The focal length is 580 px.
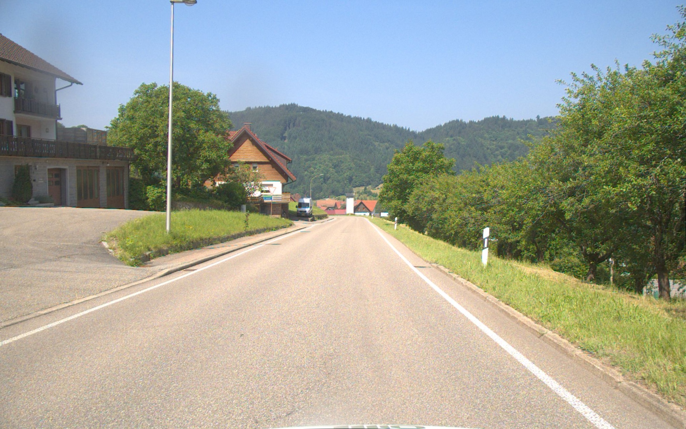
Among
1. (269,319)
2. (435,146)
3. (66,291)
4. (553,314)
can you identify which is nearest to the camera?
(553,314)

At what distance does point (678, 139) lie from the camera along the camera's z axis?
39.8ft

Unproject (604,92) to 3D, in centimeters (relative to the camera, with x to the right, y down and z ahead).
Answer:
(631, -278, 1423)

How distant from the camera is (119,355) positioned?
20.2 ft

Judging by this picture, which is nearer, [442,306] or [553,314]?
[553,314]

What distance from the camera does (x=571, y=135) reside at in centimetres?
1526

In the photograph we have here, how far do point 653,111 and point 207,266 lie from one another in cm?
1188

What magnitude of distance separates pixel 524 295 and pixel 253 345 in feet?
15.4

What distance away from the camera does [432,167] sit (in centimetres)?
5602

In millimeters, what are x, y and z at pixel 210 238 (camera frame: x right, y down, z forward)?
(-6003, 1138, 25176)

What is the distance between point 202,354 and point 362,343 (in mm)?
1818

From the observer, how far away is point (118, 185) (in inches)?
2082

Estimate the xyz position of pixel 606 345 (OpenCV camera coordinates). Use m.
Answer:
(2.74, 1.35, 6.12)

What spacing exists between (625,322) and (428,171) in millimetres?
52118

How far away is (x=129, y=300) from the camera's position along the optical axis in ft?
33.7

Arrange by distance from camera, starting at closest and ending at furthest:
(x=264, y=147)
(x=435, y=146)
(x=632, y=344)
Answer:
(x=632, y=344)
(x=435, y=146)
(x=264, y=147)

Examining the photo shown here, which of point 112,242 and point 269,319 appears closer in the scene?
point 269,319

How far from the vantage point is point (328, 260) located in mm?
18492

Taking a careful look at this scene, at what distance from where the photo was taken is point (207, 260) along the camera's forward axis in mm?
18368

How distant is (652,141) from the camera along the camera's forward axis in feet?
35.4

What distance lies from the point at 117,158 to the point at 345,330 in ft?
151

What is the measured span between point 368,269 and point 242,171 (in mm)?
51696

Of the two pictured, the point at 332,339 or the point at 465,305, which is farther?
the point at 465,305
